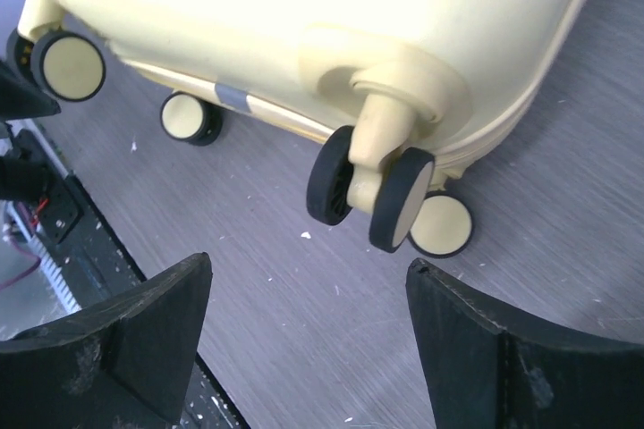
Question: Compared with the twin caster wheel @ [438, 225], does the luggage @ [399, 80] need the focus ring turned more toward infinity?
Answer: no

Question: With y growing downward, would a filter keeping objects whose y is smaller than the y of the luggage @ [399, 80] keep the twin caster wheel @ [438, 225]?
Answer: no

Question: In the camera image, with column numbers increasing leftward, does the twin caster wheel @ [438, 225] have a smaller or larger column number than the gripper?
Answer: smaller

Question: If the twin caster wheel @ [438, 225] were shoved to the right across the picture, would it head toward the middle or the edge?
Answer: the edge

